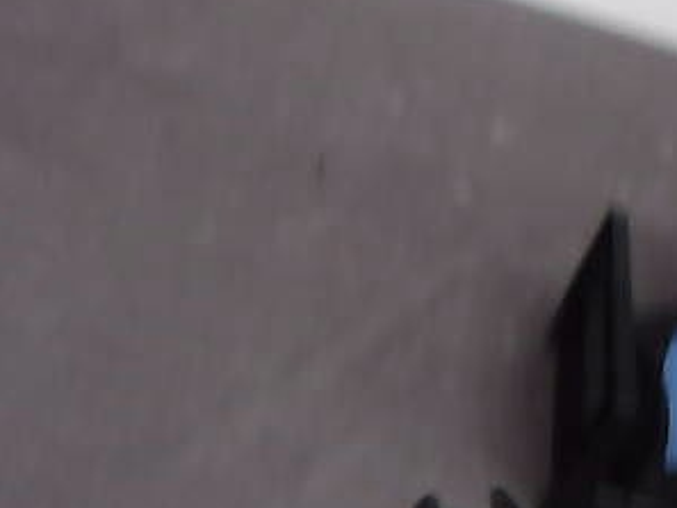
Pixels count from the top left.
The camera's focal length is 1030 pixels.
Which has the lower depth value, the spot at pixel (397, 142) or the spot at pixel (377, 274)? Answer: The spot at pixel (377, 274), by the look of it.
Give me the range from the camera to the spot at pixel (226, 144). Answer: It's about 0.542 m away.
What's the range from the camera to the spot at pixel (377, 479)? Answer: Depth: 0.404 m.
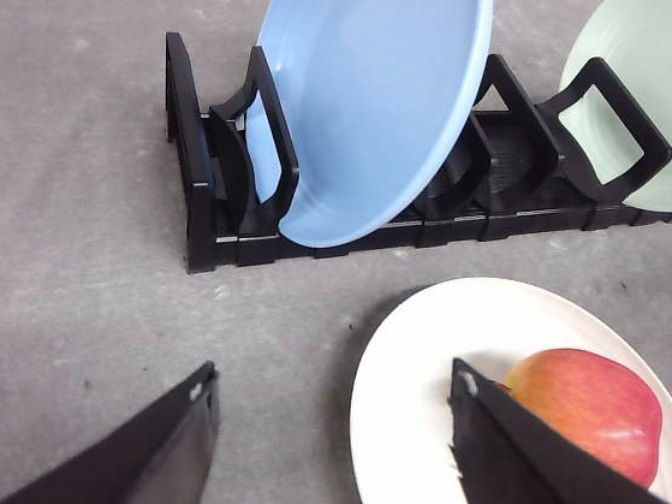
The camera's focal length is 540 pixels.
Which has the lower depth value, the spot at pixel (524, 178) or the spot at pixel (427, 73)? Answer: The spot at pixel (427, 73), by the look of it.
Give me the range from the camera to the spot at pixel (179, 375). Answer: It's about 0.292 m away.
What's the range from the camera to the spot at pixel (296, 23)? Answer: Depth: 0.367 m.
